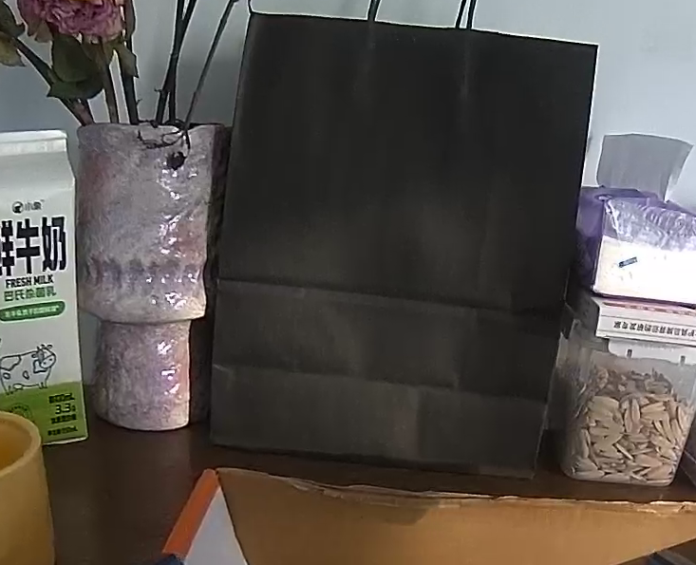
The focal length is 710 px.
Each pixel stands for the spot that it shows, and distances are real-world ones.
- direct distance the spot at (259,259)–the spot at (155,505): 19.0 centimetres
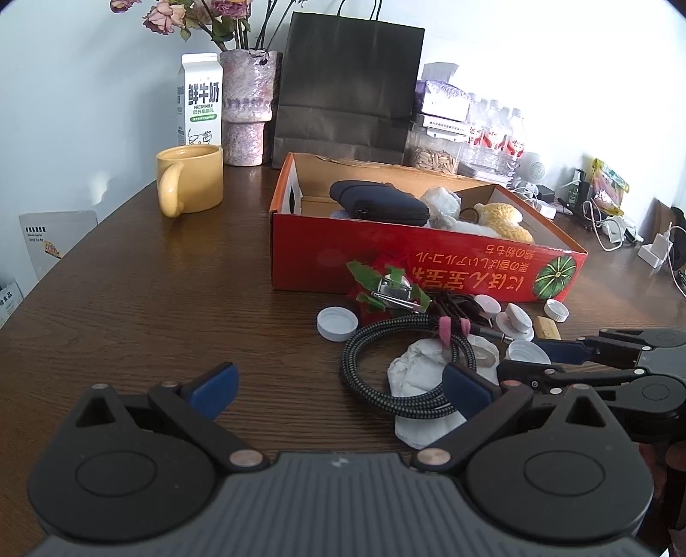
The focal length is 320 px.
- direct distance the spot at (392,287)–the spot at (96,274): 28.4 centimetres
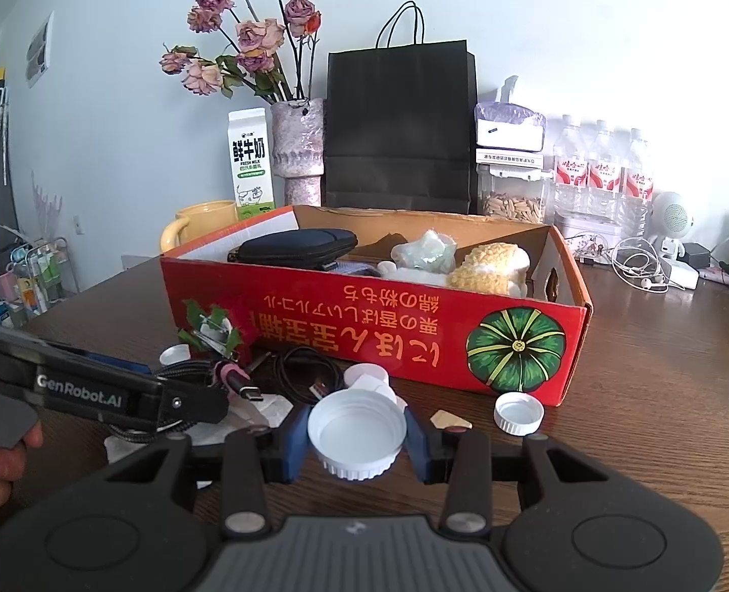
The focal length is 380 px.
- direct distance the spot at (572,125)–the spot at (318,218): 44.9 centimetres
